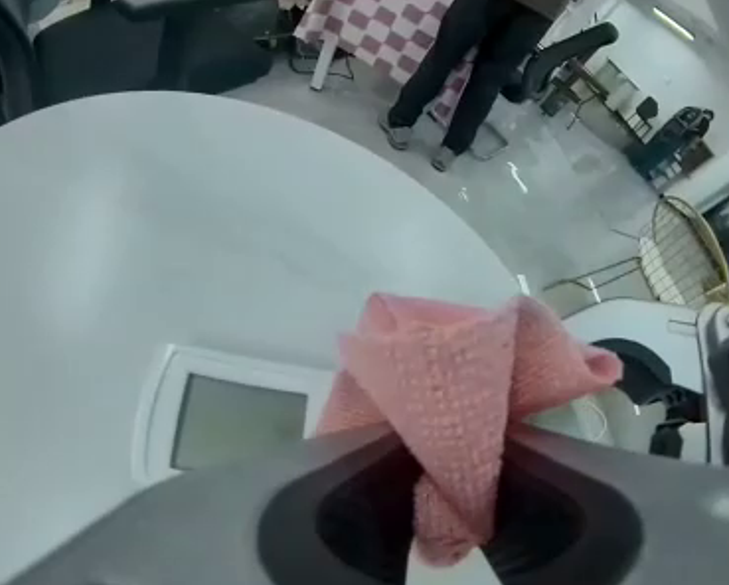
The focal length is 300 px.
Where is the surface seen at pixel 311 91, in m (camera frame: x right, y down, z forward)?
(-0.293, -0.938, 1.278)

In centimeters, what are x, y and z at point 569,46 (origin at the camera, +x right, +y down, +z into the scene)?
(87.4, -114.9, 89.5)

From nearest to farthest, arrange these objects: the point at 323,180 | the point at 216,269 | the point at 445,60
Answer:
the point at 216,269, the point at 323,180, the point at 445,60

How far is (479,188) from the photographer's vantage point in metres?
1.396

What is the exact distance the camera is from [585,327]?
4.35 inches

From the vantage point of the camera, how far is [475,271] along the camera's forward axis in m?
0.202

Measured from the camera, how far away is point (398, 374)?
0.229ft

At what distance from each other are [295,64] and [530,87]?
118.5 centimetres

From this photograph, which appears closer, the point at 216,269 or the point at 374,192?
the point at 216,269

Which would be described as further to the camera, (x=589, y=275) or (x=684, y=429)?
(x=589, y=275)

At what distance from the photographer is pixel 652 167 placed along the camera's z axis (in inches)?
108.14

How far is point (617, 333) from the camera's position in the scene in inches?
3.91

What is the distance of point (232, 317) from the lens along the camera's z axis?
13.7 centimetres

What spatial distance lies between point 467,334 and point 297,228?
13.1 centimetres

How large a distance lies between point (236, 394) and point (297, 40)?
1796mm

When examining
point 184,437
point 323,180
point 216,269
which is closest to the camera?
point 184,437

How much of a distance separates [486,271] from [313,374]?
14.4cm

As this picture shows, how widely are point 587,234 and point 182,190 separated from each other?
2146 millimetres

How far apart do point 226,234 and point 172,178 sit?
0.048 metres

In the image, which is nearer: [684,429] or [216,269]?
[684,429]

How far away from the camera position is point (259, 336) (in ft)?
0.449

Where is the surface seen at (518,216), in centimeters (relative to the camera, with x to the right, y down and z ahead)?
(81.3, -41.2, 141.8)

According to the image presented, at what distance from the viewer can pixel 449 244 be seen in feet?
0.668
